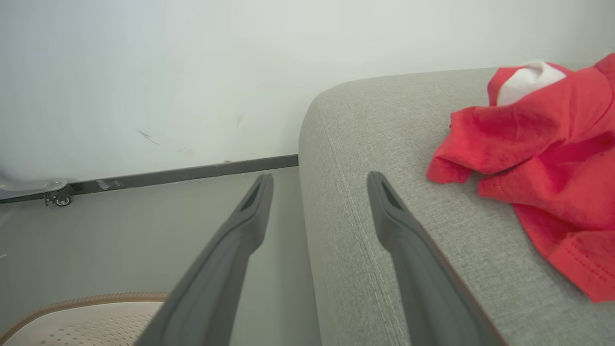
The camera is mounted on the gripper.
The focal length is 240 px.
(1) Checking: how far is the surface at (354,165) from my camera right now (cm)? Just the number.
Solution: 26.5
(2) Give the depth of the surface at (116,193) relative to the camera. Answer in cm. Just the number.
Solution: 77.5
(3) what is distance of the surface at (126,236) to the camera
Answer in cm. Just the number.
Solution: 64.7
(4) Is the surface at (177,194) further back in the scene than the surface at (164,69)? Reply YES or NO.
Solution: YES
(5) Which one is farther, camera-wise: the surface at (338,127) or the surface at (215,27)?
Solution: surface at (215,27)
